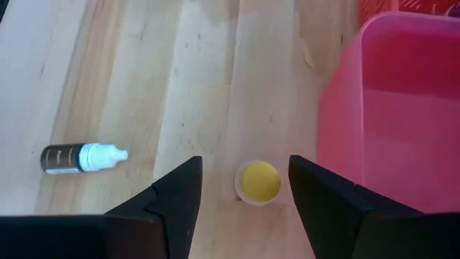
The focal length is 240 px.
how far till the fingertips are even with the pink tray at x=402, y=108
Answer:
Approximately 6.5cm.
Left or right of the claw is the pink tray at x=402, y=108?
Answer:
From what I can see, right.
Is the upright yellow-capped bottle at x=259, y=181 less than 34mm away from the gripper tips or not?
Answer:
yes
